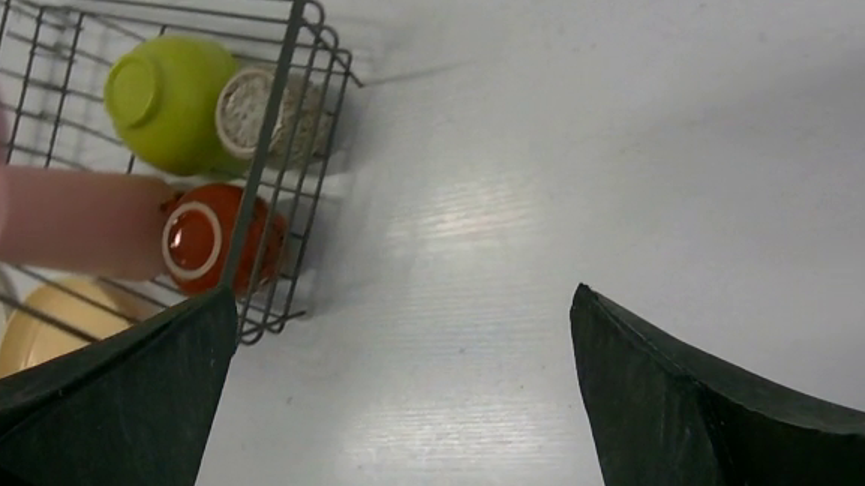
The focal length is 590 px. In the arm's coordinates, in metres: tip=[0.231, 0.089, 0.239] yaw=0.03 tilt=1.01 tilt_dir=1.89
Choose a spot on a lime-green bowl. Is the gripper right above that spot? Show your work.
Lime-green bowl: pixel (164, 87)
Where the gripper would land: (576, 285)
Error right in the picture: about -0.264 m
Error up in the picture: about 0.135 m
Picture right, in the arm's axes = (cos(yaw), sin(yaw)) = (cos(0.03), sin(0.03)) = (1.000, 0.030)
Picture up, in the arm's axes = (-sin(yaw), cos(yaw)) = (-0.030, 1.000)
Move = error right * picture right + error up * picture up = -0.264 * (1.000, 0.030) + 0.135 * (-0.030, 1.000) = (-0.268, 0.127) m
New position = tip + move = (0.231, 0.089) + (-0.268, 0.127) = (-0.037, 0.216) m
Length of the move = sqrt((-0.268)^2 + 0.127^2) = 0.297 m
Lined up (within 0.02 m)? 0.297 >= 0.02, so no
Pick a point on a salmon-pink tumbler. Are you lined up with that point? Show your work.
Salmon-pink tumbler: pixel (87, 222)
Where the gripper would land: (576, 285)
Error right in the picture: about -0.303 m
Error up in the picture: about 0.040 m
Picture right, in the arm's axes = (cos(yaw), sin(yaw)) = (cos(0.03), sin(0.03)) = (1.000, 0.030)
Picture up, in the arm's axes = (-sin(yaw), cos(yaw)) = (-0.030, 1.000)
Move = error right * picture right + error up * picture up = -0.303 * (1.000, 0.030) + 0.040 * (-0.030, 1.000) = (-0.304, 0.031) m
New position = tip + move = (0.231, 0.089) + (-0.304, 0.031) = (-0.073, 0.120) m
Length of the move = sqrt((-0.304)^2 + 0.031^2) = 0.306 m
Lined up (within 0.02 m)? 0.306 >= 0.02, so no
